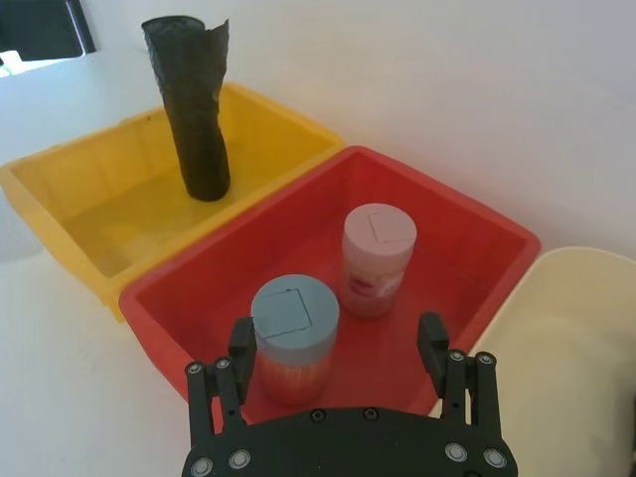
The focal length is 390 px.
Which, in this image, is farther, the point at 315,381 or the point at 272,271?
the point at 272,271

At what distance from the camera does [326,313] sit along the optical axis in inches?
7.90

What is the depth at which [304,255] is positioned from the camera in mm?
337

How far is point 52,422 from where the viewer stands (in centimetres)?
24.5

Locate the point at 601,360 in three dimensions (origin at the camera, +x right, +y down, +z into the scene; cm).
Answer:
(18.3, 7.7, 24.6)

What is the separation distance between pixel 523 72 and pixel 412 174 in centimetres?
10.0

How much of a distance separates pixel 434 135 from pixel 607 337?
0.636ft

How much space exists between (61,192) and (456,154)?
347mm

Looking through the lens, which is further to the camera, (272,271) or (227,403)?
(272,271)

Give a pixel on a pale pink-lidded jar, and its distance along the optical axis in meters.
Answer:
(378, 253), 0.239 meters

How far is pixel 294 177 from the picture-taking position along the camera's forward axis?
12.46 inches

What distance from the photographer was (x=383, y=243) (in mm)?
242

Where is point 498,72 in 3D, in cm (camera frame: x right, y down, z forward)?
(12.7, -11.5, 26.8)

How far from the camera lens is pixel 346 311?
0.305 metres

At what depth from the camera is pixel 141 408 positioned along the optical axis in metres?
0.246

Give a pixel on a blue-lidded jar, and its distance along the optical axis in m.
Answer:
(295,333), 0.193 m

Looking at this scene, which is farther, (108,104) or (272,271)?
(108,104)

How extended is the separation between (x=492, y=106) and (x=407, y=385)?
208mm

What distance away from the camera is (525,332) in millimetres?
266
